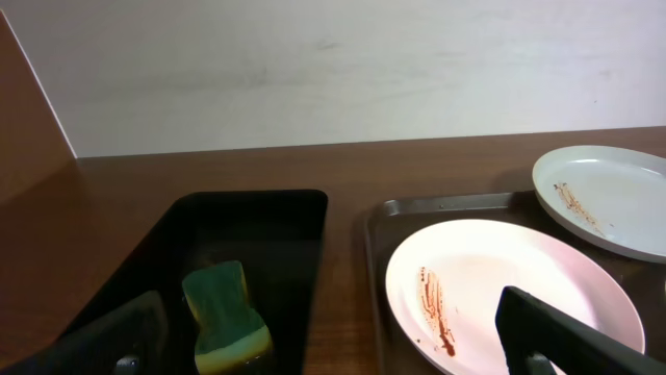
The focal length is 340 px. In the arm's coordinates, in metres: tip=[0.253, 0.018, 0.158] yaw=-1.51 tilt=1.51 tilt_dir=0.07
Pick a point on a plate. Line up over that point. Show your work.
Plate: pixel (484, 255)
Going straight down, the gripper lands: below the image
Gap right in the image ≈ 0.140 m
Gap up in the image ≈ 0.197 m
Image right, in the arm's axes = (cos(yaw), sin(yaw)) = (cos(-1.51), sin(-1.51)) = (0.061, -0.998)
Image up, in the arm's axes = (-sin(yaw), cos(yaw)) = (0.998, 0.061)
Move = gap right × image right + gap up × image up = 0.140 × (0.061, -0.998) + 0.197 × (0.998, 0.061) = (0.205, -0.128) m
Goal = tip + move = (0.253, 0.018) + (0.205, -0.128) = (0.458, -0.110) m
Length of the move = √(0.205² + (-0.128)²) = 0.242 m
Already lined up (within 0.02 m)? 0.242 ≥ 0.02, so no
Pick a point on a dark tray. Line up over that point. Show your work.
Dark tray: pixel (403, 215)
Going straight down, the gripper lands: below the image
Gap right in the image ≈ 0.072 m
Gap up in the image ≈ 0.279 m
Image right, in the arm's axes = (cos(yaw), sin(yaw)) = (cos(-1.51), sin(-1.51)) = (0.061, -0.998)
Image up, in the arm's axes = (-sin(yaw), cos(yaw)) = (0.998, 0.061)
Move = gap right × image right + gap up × image up = 0.072 × (0.061, -0.998) + 0.279 × (0.998, 0.061) = (0.283, -0.055) m
Goal = tip + move = (0.253, 0.018) + (0.283, -0.055) = (0.536, -0.037) m
Length of the move = √(0.283² + (-0.055)²) = 0.288 m
Already lined up (within 0.02 m)? 0.288 ≥ 0.02, so no
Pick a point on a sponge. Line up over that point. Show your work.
Sponge: pixel (234, 342)
Going straight down, the gripper lands: below the image
Gap right in the image ≈ -0.083 m
Gap up in the image ≈ 0.091 m
Image right, in the arm's axes = (cos(yaw), sin(yaw)) = (cos(-1.51), sin(-1.51)) = (0.061, -0.998)
Image up, in the arm's axes = (-sin(yaw), cos(yaw)) = (0.998, 0.061)
Move = gap right × image right + gap up × image up = -0.083 × (0.061, -0.998) + 0.091 × (0.998, 0.061) = (0.086, 0.088) m
Goal = tip + move = (0.253, 0.018) + (0.086, 0.088) = (0.339, 0.106) m
Length of the move = √(0.086² + 0.088²) = 0.123 m
Already lined up (within 0.02 m)? 0.123 ≥ 0.02, so no
